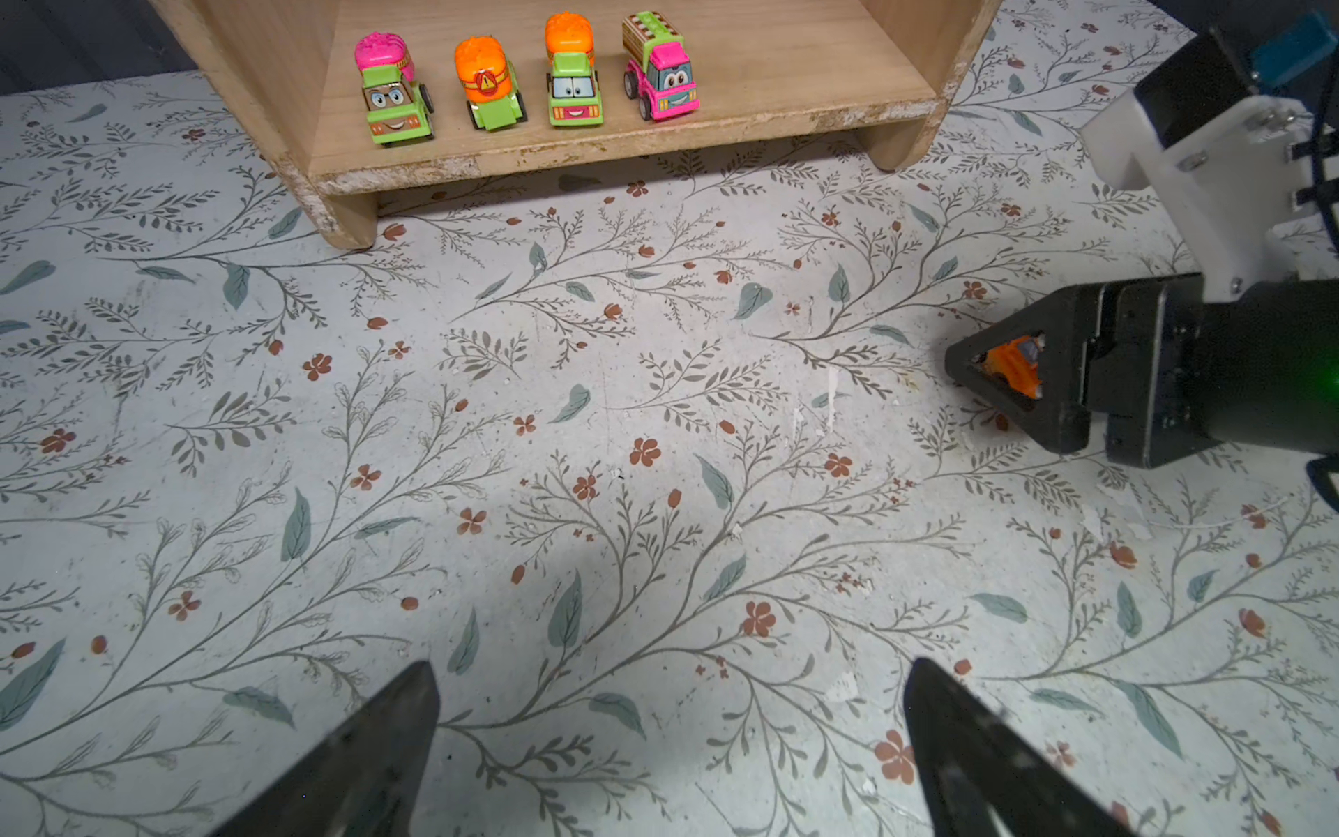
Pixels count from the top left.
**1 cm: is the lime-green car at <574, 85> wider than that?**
yep

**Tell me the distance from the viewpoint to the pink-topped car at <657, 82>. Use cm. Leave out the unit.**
25.8

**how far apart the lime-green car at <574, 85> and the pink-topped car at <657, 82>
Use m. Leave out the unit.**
0.045

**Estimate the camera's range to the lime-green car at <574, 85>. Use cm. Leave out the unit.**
25.3

